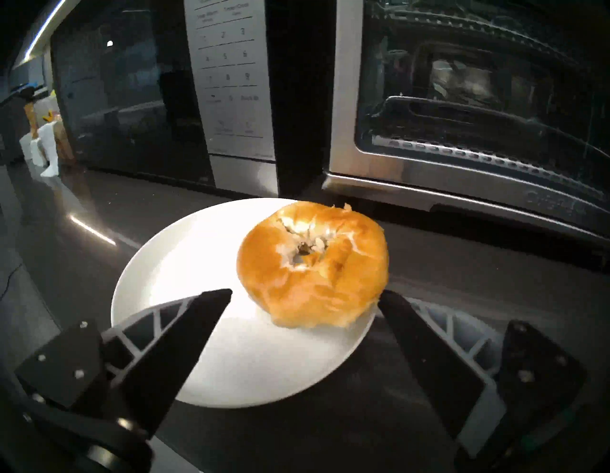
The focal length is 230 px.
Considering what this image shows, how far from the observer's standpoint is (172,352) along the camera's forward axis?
7.1cm

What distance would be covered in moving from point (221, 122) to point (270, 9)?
10.7 cm

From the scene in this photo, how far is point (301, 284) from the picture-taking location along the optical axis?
11.5 cm

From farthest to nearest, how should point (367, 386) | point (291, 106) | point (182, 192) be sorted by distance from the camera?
1. point (182, 192)
2. point (291, 106)
3. point (367, 386)

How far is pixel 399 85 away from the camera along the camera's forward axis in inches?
6.15

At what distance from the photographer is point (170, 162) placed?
283mm

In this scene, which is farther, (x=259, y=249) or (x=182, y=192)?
(x=182, y=192)

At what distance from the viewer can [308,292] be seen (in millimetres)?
112

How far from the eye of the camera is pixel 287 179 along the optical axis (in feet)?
0.780

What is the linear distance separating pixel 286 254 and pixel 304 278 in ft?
0.059

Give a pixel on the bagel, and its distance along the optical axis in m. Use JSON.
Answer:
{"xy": [312, 264], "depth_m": 0.123}

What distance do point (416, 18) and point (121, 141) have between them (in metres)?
0.388

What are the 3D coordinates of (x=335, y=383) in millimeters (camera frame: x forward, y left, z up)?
(117, -18, -83)

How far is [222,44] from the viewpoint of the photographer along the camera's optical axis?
0.172 metres

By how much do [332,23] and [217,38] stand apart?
0.315ft

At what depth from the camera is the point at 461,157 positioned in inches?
6.49

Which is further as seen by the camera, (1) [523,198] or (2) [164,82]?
(2) [164,82]

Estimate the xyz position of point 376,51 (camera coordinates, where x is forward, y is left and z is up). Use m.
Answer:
(0.146, -0.052, 0.126)
